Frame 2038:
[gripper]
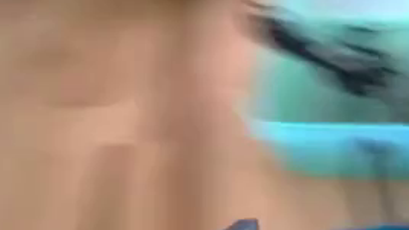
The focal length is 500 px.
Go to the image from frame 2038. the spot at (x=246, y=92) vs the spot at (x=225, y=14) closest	spot at (x=246, y=92)
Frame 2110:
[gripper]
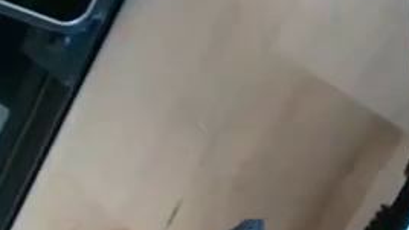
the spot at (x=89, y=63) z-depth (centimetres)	17
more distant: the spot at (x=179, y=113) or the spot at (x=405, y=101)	spot at (x=179, y=113)
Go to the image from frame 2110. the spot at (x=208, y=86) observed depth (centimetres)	14
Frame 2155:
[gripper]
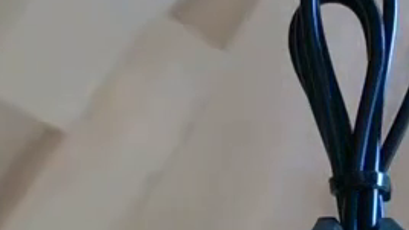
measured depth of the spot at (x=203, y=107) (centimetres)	24
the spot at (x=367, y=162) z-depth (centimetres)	10
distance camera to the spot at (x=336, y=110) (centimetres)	11
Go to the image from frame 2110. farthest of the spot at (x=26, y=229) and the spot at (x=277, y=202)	spot at (x=26, y=229)
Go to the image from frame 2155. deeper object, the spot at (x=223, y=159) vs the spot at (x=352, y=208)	spot at (x=223, y=159)
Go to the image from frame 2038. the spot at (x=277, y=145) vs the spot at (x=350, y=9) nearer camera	spot at (x=277, y=145)
